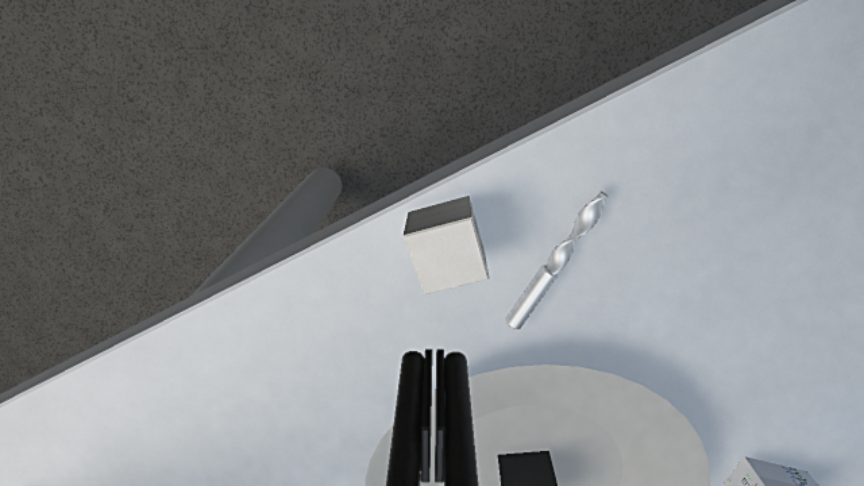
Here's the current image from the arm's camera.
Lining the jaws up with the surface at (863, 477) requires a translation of 11.6 in right and 7.8 in down.
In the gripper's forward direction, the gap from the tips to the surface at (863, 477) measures 6.2 in.
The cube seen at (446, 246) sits 4.6 in from the gripper's fingertips.
